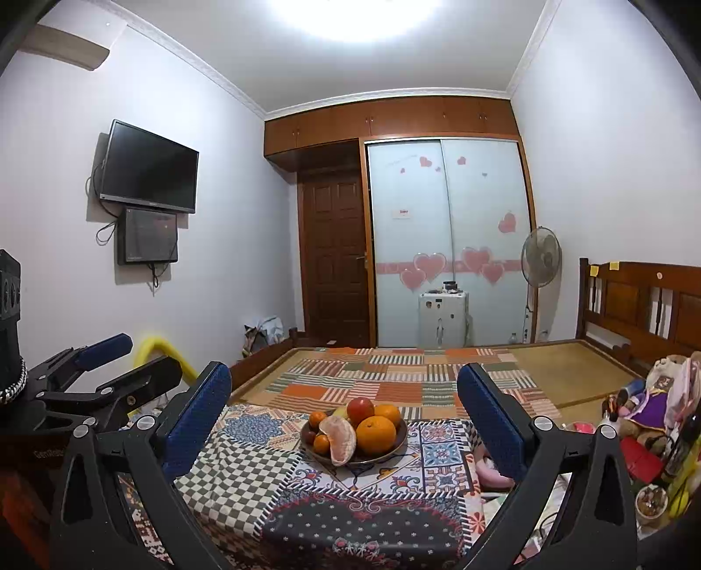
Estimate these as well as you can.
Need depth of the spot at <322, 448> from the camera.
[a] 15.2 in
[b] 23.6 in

[a]

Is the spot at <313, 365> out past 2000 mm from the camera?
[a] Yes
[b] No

[b]

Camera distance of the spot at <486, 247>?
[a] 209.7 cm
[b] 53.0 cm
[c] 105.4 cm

[a]

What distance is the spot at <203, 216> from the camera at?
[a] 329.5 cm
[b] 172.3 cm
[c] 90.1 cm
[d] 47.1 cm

[b]

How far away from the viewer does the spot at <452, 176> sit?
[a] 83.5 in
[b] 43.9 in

[a]

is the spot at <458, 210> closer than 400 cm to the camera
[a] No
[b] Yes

[b]

